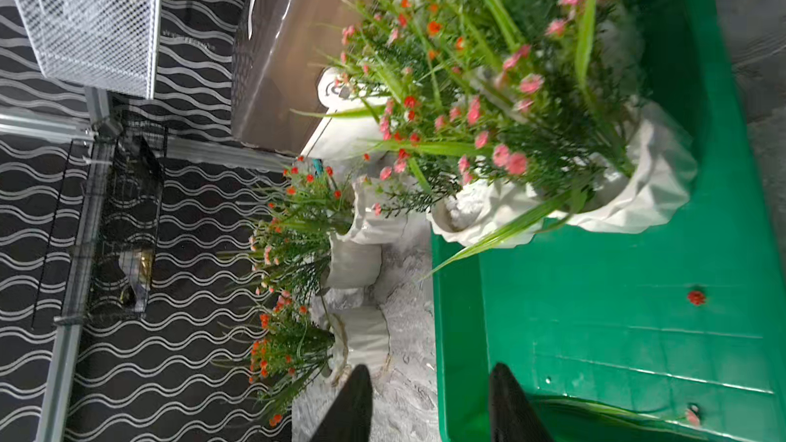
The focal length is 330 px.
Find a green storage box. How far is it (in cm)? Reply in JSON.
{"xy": [573, 307], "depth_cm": 28.1}
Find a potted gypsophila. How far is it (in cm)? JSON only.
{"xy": [500, 54], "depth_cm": 18.2}
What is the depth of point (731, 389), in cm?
20.2
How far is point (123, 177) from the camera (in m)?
0.722
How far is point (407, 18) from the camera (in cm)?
24.6
